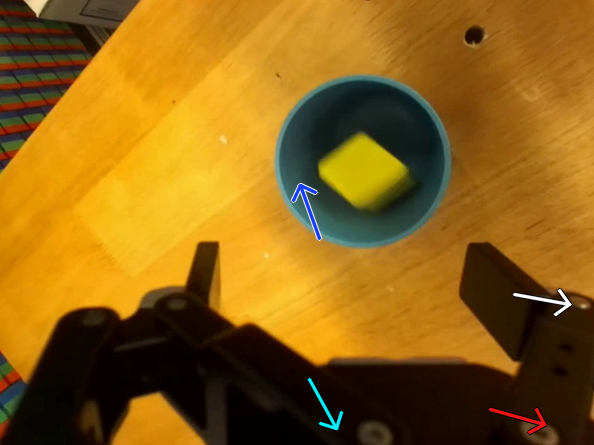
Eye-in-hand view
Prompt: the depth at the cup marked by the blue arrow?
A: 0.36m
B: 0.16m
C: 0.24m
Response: C

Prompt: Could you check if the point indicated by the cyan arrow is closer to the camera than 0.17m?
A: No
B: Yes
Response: B

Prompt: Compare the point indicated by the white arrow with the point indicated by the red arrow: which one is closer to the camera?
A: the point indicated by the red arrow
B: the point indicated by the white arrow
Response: A

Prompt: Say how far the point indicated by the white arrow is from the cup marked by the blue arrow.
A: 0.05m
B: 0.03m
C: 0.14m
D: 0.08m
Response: C

